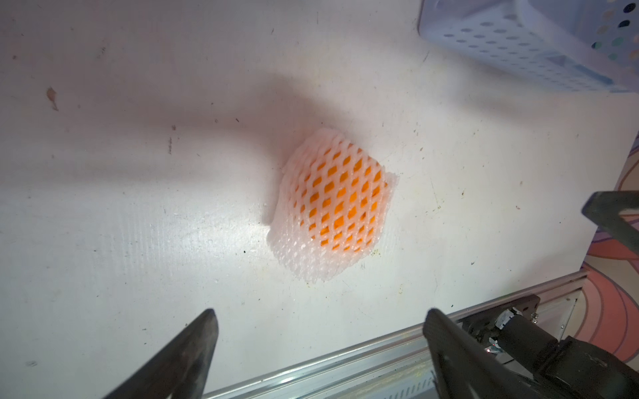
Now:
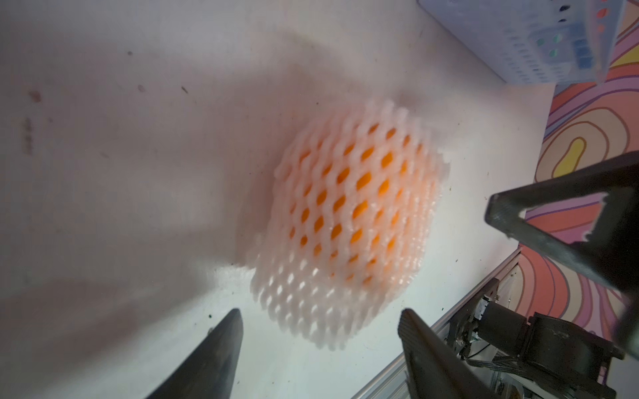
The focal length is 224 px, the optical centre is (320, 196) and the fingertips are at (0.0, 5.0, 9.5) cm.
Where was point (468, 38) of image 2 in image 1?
[480, 57]
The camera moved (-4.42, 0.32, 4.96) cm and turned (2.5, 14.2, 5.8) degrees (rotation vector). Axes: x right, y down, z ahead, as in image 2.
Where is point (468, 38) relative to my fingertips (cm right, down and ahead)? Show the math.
In image 1: (480, 57)
Lens distortion: small
Corrected for the turn = (480, 57) rotated by (-2.5, -14.2, -5.8) degrees = (393, 75)
Shift in x = 393 − 468 = -75 px
Pixels from centre = 393 − 320 = 73 px
Depth = (focal length × move right − pixels from centre × move ahead) ÷ shift = (224 × (-4.42) − 73 × 4.96) ÷ (-75) = (-990.08 − 362.08) ÷ (-75) = -1352.16 ÷ (-75) = 18.0 cm
Right of the camera ≈ 11.9 cm
Down from the camera ≈ -11.9 cm
Offset = (right, down, depth) − fingertips = (11.9, -11.9, 18.0) − (0.0, 5.0, 9.5) = (11.9, -16.9, 8.5) cm
If I closed now, would that point be between the fingertips? no
